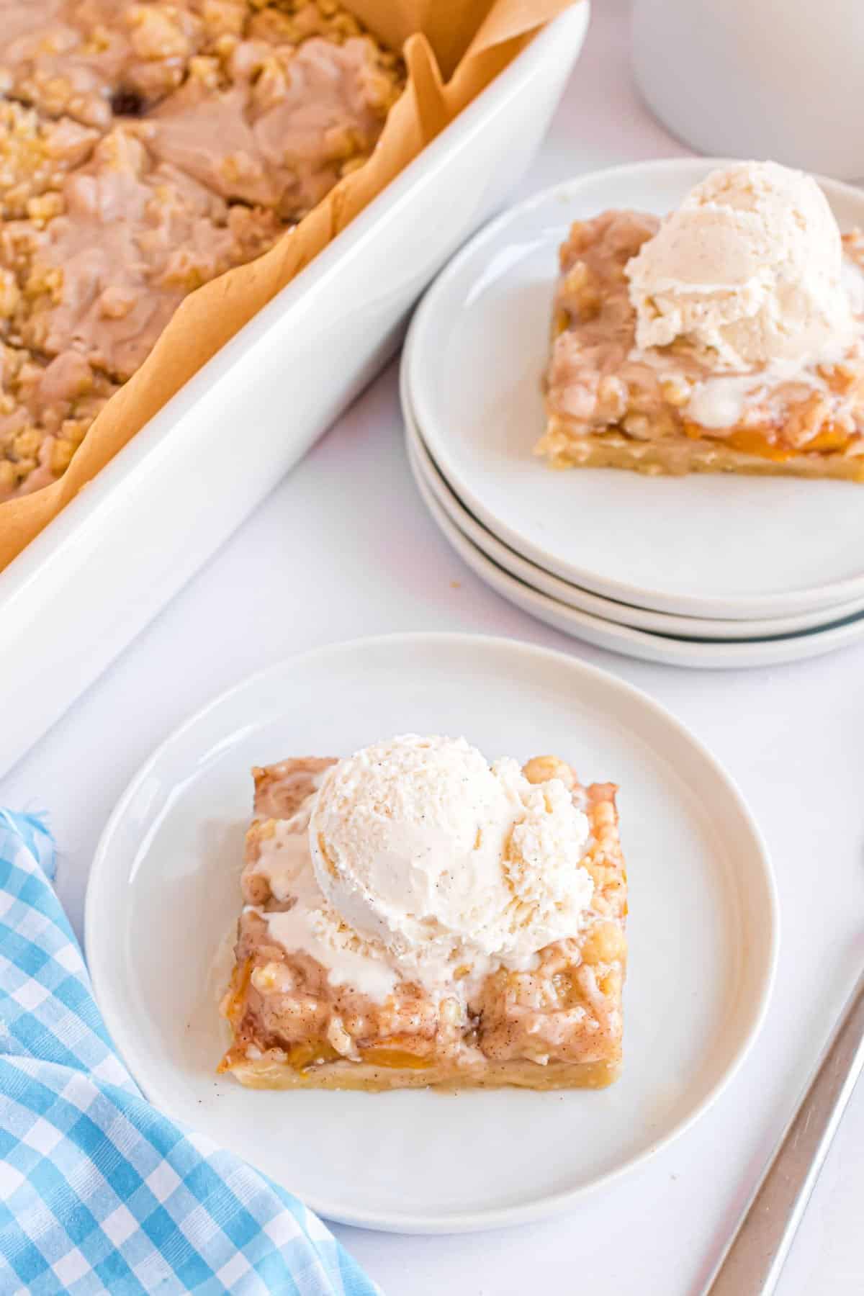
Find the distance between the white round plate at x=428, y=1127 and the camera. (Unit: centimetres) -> Around 52.0 centimetres
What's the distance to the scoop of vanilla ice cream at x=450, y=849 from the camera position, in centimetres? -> Around 50.8 centimetres
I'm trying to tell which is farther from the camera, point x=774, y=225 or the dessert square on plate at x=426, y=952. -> Point x=774, y=225
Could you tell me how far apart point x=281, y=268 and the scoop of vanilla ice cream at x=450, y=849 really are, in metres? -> Around 0.187 metres
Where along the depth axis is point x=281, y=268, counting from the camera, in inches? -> Around 24.1 inches
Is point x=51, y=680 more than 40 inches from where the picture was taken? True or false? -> False
